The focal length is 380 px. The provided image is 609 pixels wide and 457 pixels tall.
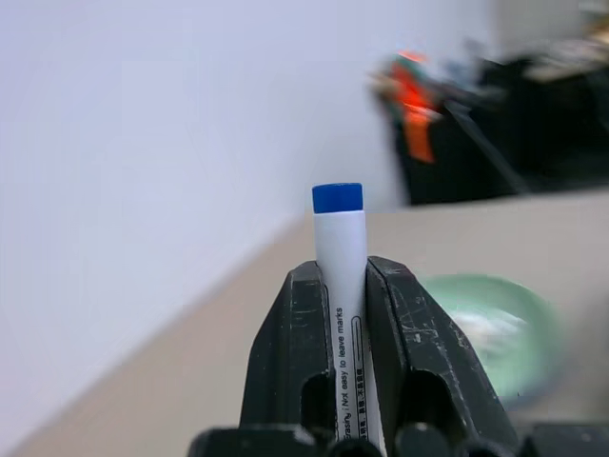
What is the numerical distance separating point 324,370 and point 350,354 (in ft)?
0.101

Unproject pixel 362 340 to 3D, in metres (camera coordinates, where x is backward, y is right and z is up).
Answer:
(-0.090, 0.014, -0.026)

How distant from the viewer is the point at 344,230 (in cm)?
8.9

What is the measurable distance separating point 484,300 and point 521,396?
134 mm

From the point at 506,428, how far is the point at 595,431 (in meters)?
0.011

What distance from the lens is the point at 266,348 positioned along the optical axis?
6.6cm

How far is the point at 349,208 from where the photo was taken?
0.090m

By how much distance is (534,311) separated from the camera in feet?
1.265

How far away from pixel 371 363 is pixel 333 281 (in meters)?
0.022

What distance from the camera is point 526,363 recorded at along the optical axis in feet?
1.127

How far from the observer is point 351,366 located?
0.292ft

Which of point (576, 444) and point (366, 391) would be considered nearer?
point (576, 444)

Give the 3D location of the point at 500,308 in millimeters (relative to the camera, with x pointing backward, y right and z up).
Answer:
(-418, 220, -89)

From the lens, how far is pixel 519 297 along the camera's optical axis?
410 millimetres

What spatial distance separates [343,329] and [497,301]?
404mm

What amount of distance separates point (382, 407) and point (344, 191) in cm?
4.8

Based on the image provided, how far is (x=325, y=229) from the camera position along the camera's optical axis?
0.091 meters

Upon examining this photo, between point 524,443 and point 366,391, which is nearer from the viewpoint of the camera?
point 524,443

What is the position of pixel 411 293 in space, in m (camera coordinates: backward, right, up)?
(-0.077, 0.022, -0.013)

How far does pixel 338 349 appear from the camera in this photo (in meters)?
0.088
